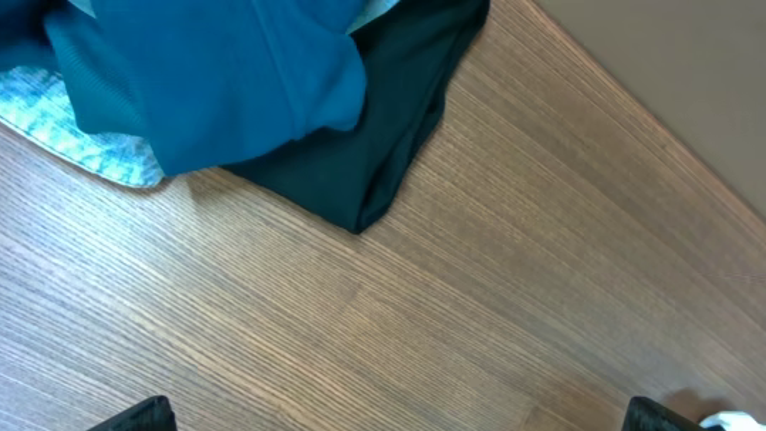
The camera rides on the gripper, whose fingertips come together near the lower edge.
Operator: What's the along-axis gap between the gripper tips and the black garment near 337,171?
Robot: About 0.202 m along the axis.
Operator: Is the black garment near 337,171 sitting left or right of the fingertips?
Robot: From what I can see, left.
